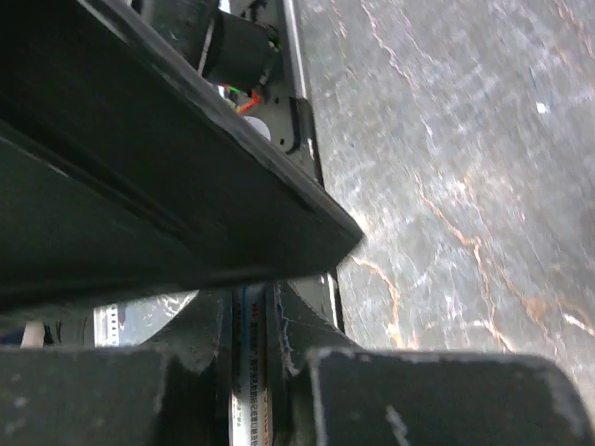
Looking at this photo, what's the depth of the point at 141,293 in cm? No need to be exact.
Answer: 8 centimeters
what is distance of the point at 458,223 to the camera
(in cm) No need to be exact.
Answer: 27 centimeters
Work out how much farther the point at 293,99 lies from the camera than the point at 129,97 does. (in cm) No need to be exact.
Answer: 31 centimeters
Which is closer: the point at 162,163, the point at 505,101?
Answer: the point at 162,163
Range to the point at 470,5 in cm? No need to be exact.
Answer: 27 centimeters
